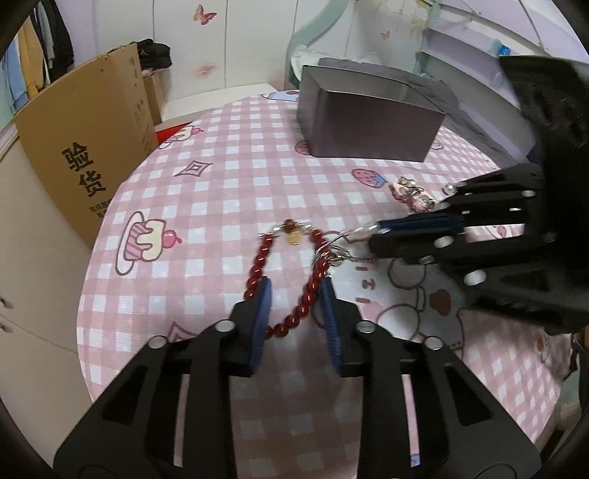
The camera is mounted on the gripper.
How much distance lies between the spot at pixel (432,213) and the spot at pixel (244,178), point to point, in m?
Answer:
0.138 m.
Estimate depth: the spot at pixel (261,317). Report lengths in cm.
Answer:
8.9 cm.
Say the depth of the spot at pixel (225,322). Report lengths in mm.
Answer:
78 mm.
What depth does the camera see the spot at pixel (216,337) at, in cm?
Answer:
6.9 cm.
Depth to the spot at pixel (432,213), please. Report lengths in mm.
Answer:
115 mm.
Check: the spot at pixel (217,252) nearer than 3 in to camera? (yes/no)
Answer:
No.
